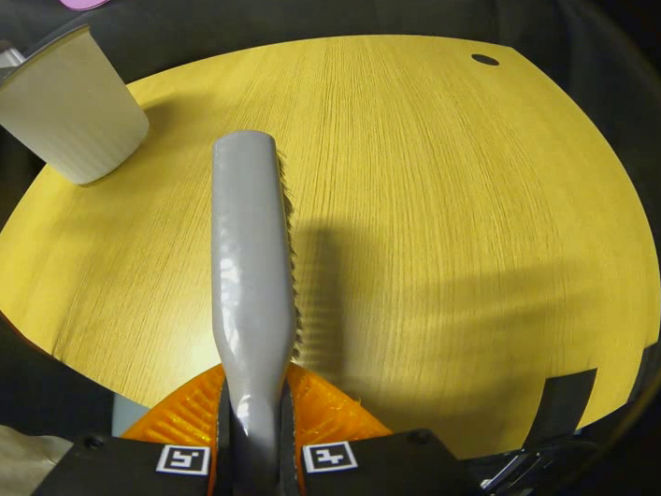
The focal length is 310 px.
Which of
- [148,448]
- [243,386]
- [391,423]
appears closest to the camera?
[148,448]

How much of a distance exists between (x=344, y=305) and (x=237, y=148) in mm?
117

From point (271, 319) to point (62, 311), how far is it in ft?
0.820

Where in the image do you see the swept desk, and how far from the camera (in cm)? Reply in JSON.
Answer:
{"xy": [448, 207], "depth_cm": 21.0}

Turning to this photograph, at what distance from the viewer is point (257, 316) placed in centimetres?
10.0

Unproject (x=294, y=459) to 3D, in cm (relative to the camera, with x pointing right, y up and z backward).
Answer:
(-0.5, -6.6, -6.6)

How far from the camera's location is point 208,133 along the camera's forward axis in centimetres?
28.9

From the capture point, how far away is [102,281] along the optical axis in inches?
8.33

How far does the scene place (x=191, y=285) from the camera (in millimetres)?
201

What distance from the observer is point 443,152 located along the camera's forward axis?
0.776 feet

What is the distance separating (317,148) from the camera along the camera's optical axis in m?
0.252

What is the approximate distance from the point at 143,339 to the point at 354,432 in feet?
0.573

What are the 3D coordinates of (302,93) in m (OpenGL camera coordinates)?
(-0.019, 0.192, -0.301)

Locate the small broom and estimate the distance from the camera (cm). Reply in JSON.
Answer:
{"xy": [250, 253], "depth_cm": 10.7}

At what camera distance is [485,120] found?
254 mm

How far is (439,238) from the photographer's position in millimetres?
199

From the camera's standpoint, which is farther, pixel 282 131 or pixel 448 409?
pixel 282 131

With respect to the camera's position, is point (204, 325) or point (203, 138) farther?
point (203, 138)

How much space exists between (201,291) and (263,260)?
11.5 cm
